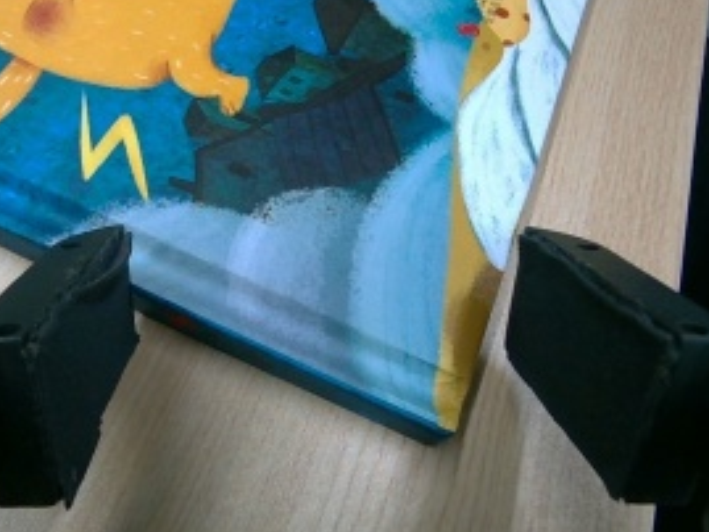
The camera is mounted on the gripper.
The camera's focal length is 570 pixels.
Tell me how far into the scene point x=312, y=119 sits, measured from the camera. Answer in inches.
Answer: About 4.5 in from the camera.
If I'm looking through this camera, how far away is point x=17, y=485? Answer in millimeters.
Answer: About 62 mm from the camera.
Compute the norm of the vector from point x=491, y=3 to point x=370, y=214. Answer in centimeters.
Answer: Roughly 8.4 cm.
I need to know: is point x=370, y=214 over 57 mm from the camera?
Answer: Yep
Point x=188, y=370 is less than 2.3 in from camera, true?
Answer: Nope
